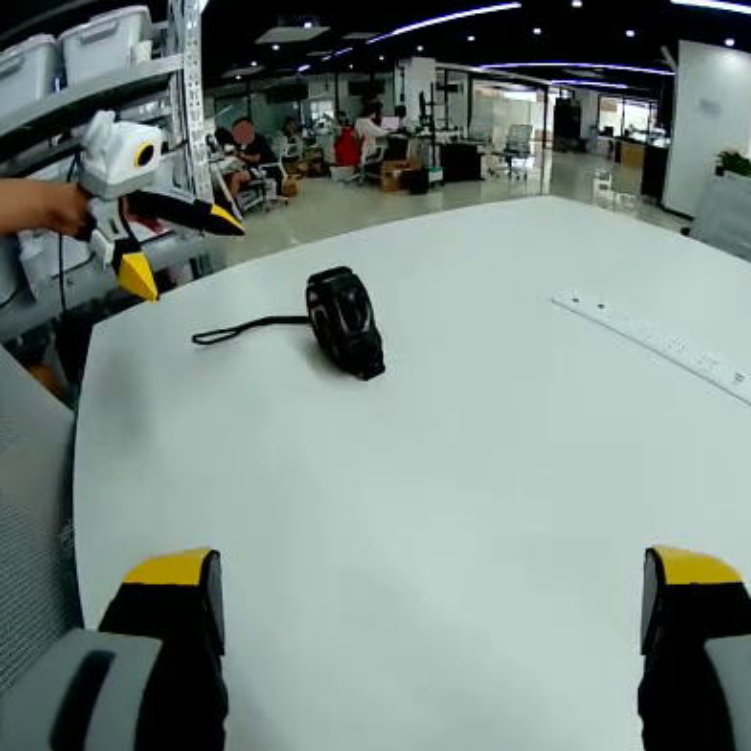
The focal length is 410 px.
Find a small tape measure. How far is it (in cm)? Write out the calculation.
Pixel: (341, 318)
Endpoints: (327, 269), (357, 376)
Size in pixels = sqrt((357 - 327)^2 + (376 - 269)^2) = 111 px
Actual size: about 10.4 cm
Depth = focal length * actual size / size in pixels = 410 * 10.4 / 111 = 38.4 cm
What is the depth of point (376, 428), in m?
0.318
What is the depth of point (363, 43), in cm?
466.5
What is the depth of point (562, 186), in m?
4.489
